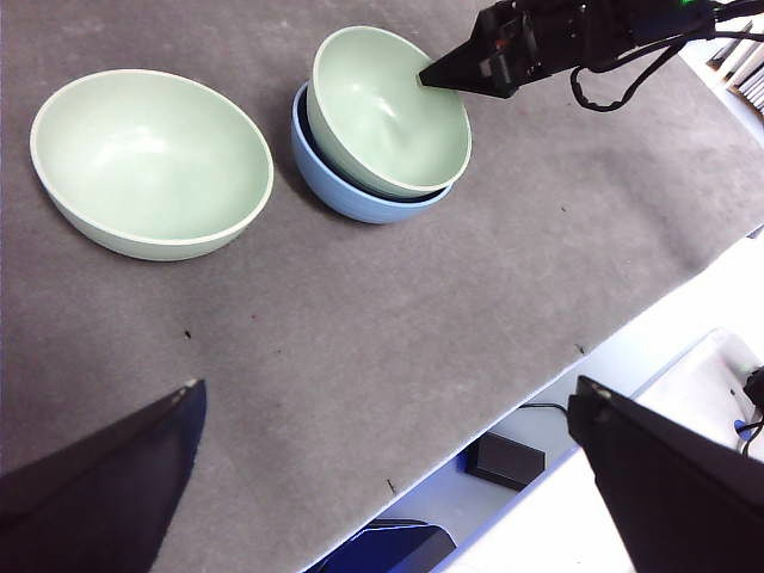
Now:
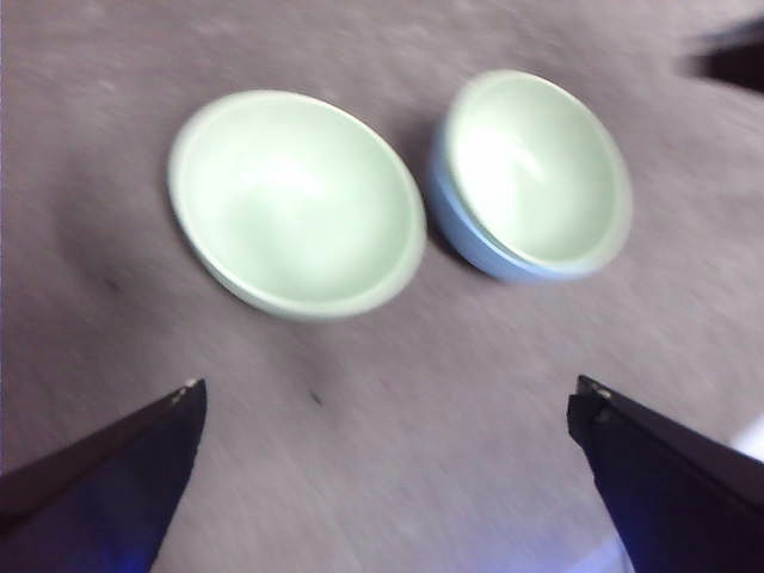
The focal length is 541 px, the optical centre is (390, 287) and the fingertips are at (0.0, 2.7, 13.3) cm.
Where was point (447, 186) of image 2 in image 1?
[309, 142]
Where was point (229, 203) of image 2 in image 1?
[94, 170]
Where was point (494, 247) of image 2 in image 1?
[360, 191]
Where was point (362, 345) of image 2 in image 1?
[232, 287]
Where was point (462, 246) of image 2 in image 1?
[329, 196]
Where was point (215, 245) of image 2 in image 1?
[82, 205]
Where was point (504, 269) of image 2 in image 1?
[370, 210]
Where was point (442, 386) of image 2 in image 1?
[313, 319]
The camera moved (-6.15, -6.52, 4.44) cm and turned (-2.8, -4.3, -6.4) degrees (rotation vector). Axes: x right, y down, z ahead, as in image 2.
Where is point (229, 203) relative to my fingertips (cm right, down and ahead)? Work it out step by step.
Same point in image 1: (94, 170)
Lens distortion: small
With the camera's turn undone = (94, 170) rotated by (2.8, 4.3, 6.4) degrees = (157, 117)
Shift in y = 117 − 203 = -86 px
Pixels from centre = 117 − 287 = -170 px
Depth = (focal length × move down − pixels from centre × move ahead) / shift = (541 × (-6.52) − (-170) × 4.44) / (-86) = (-3527.32 − (-754.8)) / (-86) = -2772.52 / (-86) = 32.2 cm
Right of the camera = (x − centre x) × depth / focal length = (229 − 390) × 32.2 / 541 = -9.6 cm
Down from the camera = (y − centre y) × depth / focal length = (203 − 287) × 32.2 / 541 = -5.0 cm
From the fingertips = (right, down, depth) − fingertips = (-9.6, -5.0, 32.2) − (0.0, 2.7, 13.3) = (-9.6, -7.7, 18.9) cm
Between the fingers? no
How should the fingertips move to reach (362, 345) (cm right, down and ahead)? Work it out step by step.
Same point in image 1: (232, 287)
Lens distortion: small
With the camera's turn undone = (232, 287) rotated by (2.8, 4.3, 6.4) degrees = (277, 246)
Shift in y = 246 − 345 = -99 px
Pixels from centre = 246 − 287 = -41 px
Depth = (focal length × move down − pixels from centre × move ahead) / shift = (541 × (-6.52) − (-41) × 4.44) / (-99) = (-3527.32 − (-182.04)) / (-99) = -3345.28 / (-99) = 33.8 cm
Right of the camera = (x − centre x) × depth / focal length = (362 − 390) × 33.8 / 541 = -1.7 cm
Down from the camera = (y − centre y) × depth / focal length = (345 − 287) × 33.8 / 541 = 3.6 cm
From the fingertips = (right, down, depth) − fingertips = (-1.7, 3.6, 33.8) − (0.0, 2.7, 13.3) = (-1.7, 0.9, 20.5) cm
Between the fingers? no
